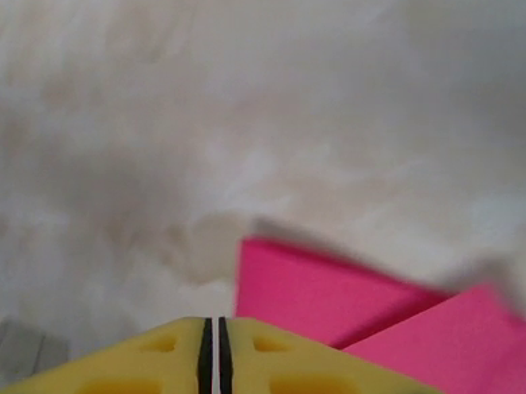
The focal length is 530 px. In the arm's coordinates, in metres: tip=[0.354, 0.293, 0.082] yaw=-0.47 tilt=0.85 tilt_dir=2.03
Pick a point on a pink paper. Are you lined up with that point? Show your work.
Pink paper: pixel (331, 301)
Going straight down, the gripper lands at: (384, 273)
Gap right in the image ≈ -0.015 m
Gap up in the image ≈ -0.010 m
Image right, in the arm's axes = (cos(yaw), sin(yaw)) = (cos(-0.47), sin(-0.47)) = (0.892, -0.453)
Image up, in the arm's axes = (-sin(yaw), cos(yaw)) = (0.453, 0.892)
Move = gap right * image right + gap up * image up = -0.015 * (0.892, -0.453) + (-0.010) * (0.453, 0.892) = (-0.018, -0.002) m
Goal = tip + move = (0.354, 0.293) + (-0.018, -0.002) = (0.336, 0.291) m
Distance to move = sqrt((-0.018)^2 + (-0.002)^2) = 0.018 m
Lined up (within 0.02 m)? 0.018 < 0.02, so yes
